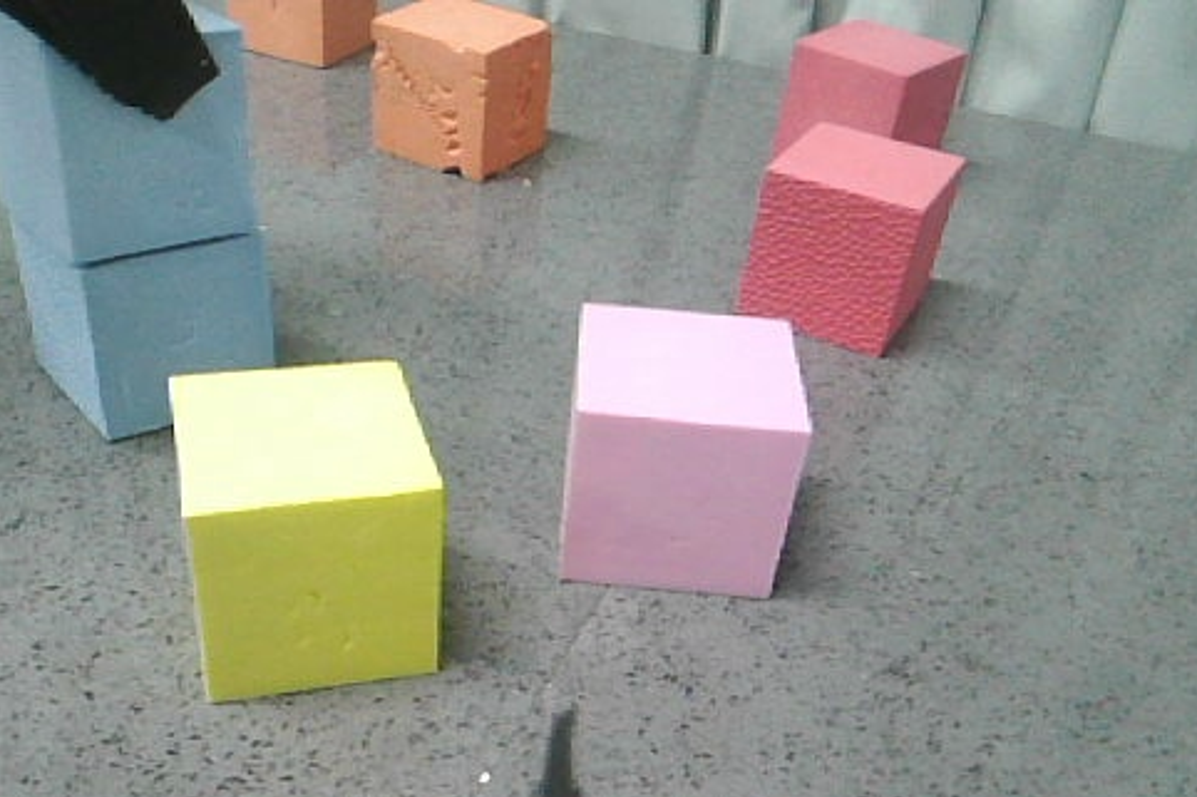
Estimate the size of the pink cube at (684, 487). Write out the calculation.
Actual span ≈ 8.2 cm
Opposite edges: (675, 587), (700, 312)
Apparent span = √((700 - 675)² + (587 - 312)²) = 276 px
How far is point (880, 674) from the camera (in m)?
0.339
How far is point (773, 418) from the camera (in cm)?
32.4
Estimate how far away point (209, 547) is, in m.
0.282
